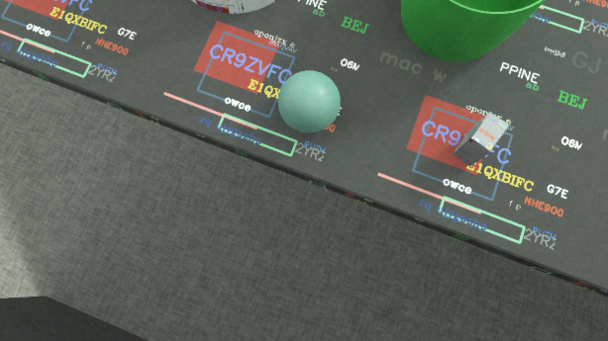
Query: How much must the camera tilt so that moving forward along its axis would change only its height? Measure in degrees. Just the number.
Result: 11
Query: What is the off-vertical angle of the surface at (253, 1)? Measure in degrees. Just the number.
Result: 3
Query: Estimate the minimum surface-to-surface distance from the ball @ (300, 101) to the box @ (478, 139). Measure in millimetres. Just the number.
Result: 112
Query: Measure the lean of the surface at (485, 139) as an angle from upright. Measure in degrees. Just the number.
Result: 89
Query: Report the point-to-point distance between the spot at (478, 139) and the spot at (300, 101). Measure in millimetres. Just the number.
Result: 152
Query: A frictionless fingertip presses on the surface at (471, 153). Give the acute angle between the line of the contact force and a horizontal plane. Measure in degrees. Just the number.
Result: 0
